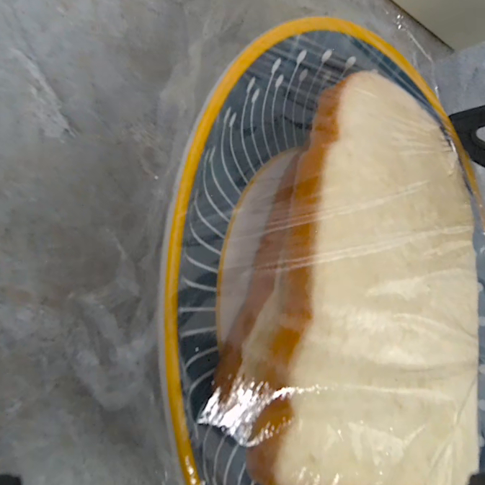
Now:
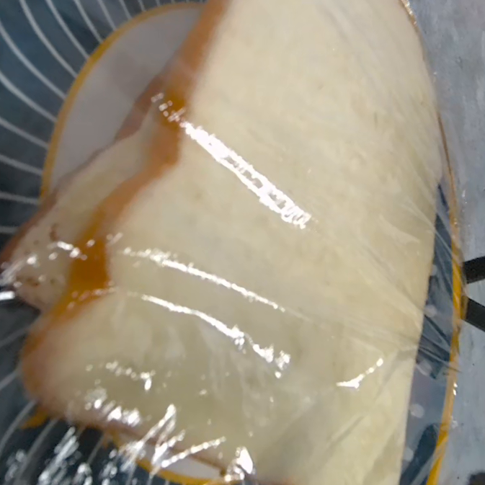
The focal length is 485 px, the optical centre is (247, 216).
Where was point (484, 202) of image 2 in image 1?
out of view
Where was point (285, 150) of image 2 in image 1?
[413, 307]
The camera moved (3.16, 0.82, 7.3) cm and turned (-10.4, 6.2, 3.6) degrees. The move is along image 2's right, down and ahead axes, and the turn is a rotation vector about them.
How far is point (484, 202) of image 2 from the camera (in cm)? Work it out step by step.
Match in image 1: out of view, so can't triangulate
Estimated depth ≈ 37.5 cm
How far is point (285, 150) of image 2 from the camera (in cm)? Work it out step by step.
Match in image 1: (413, 307)
Lens distortion: small, but non-square pixels can throw off triangulation
Estimated depth ≈ 10.1 cm
